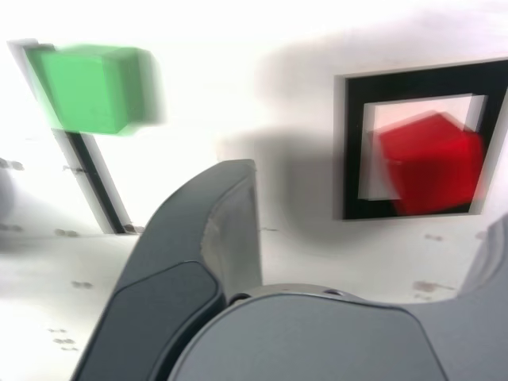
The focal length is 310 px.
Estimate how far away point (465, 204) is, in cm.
21.9
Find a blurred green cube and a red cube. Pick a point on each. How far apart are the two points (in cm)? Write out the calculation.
Blurred green cube: at (94, 86), depth ≈ 15.5 cm
Red cube: at (432, 163), depth ≈ 16.3 cm
Difference across the image ≈ 18.0 cm
Depth difference = 16.3 - 15.5 = 0.8 cm
Straight-line distance = √(difference across the image² + depth difference²) = √(18.0² + 0.8²) = 18.0 cm
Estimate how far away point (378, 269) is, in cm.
25.9
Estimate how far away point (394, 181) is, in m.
0.178
